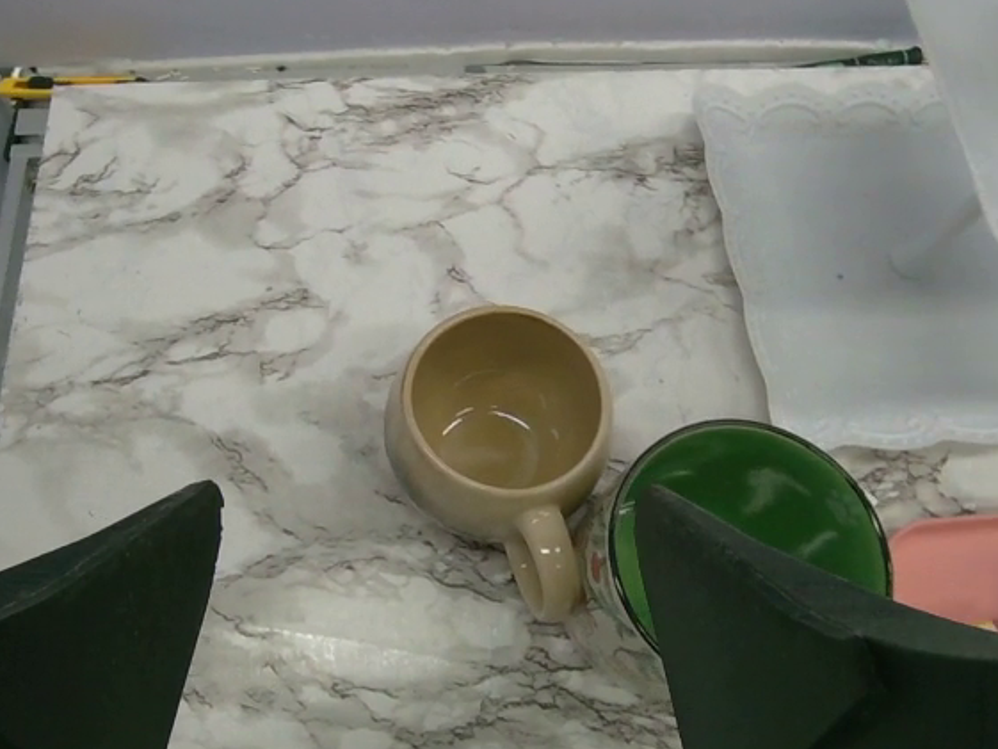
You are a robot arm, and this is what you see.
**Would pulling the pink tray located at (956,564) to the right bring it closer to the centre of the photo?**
no

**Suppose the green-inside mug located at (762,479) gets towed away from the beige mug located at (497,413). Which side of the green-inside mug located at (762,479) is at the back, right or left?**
left

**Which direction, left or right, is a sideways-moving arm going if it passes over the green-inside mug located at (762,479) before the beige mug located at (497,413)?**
left

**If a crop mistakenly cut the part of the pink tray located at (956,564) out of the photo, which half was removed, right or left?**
right

